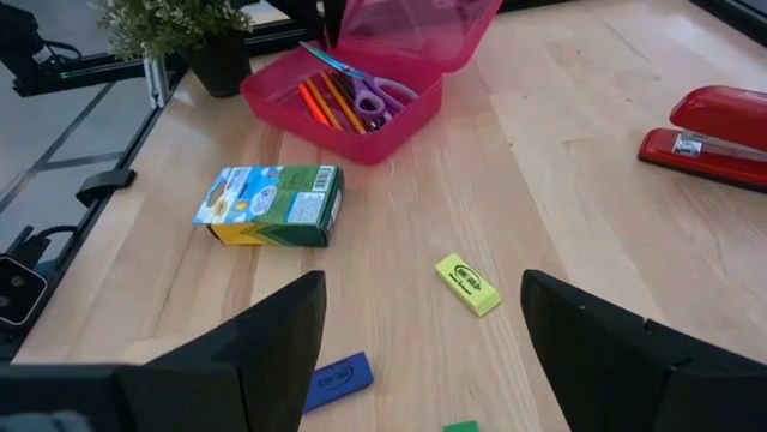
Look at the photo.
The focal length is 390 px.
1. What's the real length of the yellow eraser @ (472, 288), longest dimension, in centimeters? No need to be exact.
My estimate is 5 centimeters.
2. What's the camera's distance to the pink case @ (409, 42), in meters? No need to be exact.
0.45 meters.
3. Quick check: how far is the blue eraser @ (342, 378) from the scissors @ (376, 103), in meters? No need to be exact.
Close to 0.28 meters.
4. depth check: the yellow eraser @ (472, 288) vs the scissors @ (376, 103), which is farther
My answer is the scissors.
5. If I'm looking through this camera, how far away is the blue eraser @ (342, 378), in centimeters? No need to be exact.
Depth: 24 centimeters.
